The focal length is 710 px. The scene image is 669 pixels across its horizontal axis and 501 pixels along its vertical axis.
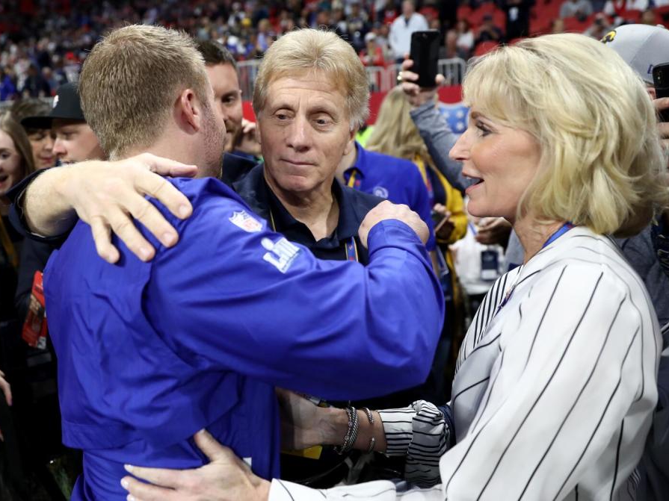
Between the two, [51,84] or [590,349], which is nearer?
[590,349]

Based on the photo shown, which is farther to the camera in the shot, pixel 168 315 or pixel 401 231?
pixel 401 231

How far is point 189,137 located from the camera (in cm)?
164

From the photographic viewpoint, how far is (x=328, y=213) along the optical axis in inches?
95.4

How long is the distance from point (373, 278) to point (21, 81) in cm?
2213

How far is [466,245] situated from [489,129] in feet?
12.3

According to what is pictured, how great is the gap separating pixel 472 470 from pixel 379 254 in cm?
46

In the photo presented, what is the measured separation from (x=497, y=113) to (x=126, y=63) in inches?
33.1

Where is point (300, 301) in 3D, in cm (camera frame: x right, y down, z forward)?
(-6, 9, 128)

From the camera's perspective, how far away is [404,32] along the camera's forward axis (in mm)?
14536

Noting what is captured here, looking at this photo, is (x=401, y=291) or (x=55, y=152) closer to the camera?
(x=401, y=291)

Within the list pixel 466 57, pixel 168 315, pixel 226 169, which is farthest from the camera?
pixel 466 57

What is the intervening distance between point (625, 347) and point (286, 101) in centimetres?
134

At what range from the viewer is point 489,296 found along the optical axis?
6.21 ft

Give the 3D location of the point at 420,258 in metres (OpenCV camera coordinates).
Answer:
(0.18, 0.02, 1.46)

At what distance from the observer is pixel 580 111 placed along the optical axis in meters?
1.49

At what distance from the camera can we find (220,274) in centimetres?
128

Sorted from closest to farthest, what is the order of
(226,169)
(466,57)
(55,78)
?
(226,169)
(466,57)
(55,78)

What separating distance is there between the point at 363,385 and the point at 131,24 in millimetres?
1197

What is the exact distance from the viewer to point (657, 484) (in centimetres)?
178

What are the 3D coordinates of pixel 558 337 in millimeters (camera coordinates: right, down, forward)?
(422, 165, 1335)

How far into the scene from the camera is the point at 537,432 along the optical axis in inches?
52.3

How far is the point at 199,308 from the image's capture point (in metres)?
1.27
